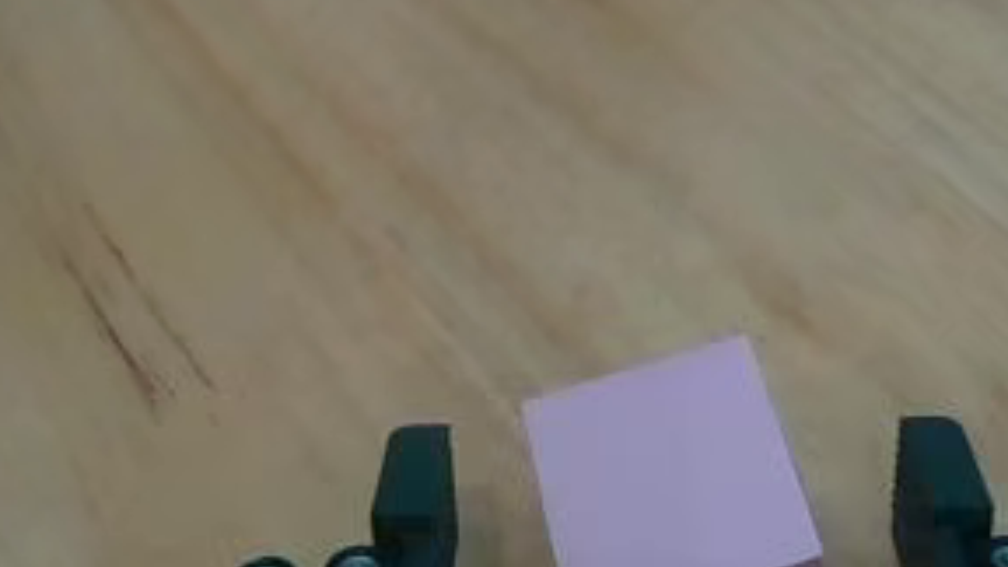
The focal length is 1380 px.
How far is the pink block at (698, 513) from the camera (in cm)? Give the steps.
Physical size ≈ 2.9 cm
Edge pixels: (558, 555), (800, 484)
Size in pixels = √((800 - 558)² + (555 - 484)²) = 252 px
Distance = focal length × physical size / size in pixels = 1380 × 2.9 / 252 = 15.9 cm
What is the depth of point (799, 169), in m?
0.22
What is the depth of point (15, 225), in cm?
24.8
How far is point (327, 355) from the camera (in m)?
0.22
